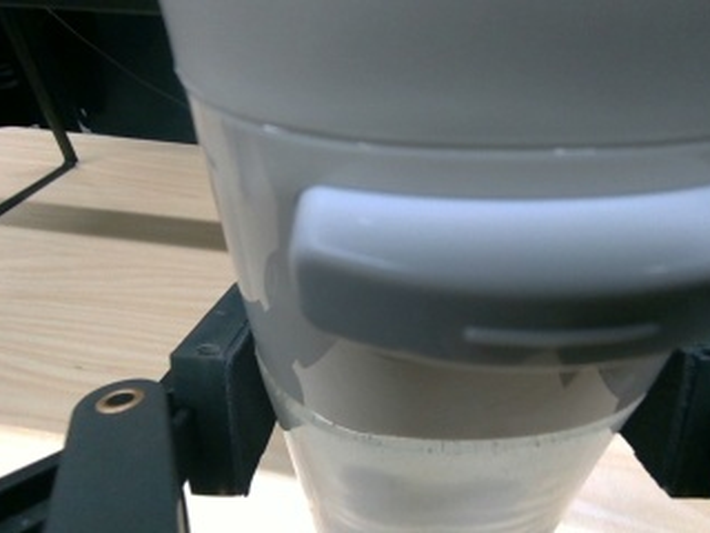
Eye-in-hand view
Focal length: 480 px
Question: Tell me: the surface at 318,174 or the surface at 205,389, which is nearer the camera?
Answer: The surface at 318,174 is closer to the camera.

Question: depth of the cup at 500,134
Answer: The camera is 4cm from the cup at 500,134.

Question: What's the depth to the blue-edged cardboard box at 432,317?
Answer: No blue-edged cardboard box in view, so I can't say.

